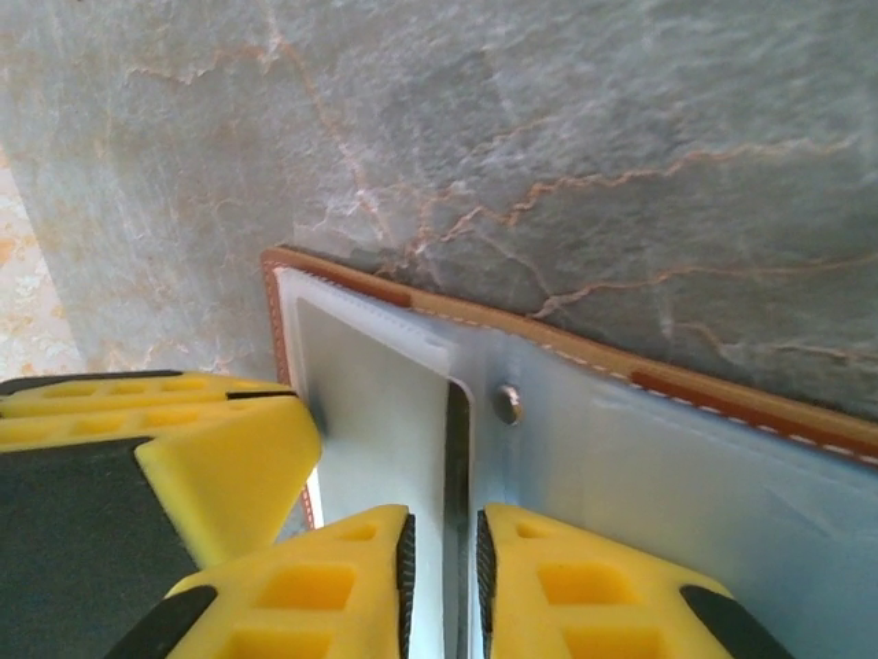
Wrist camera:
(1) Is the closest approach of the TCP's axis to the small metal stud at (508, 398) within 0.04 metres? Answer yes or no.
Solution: yes
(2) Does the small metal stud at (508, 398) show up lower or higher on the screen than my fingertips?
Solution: higher
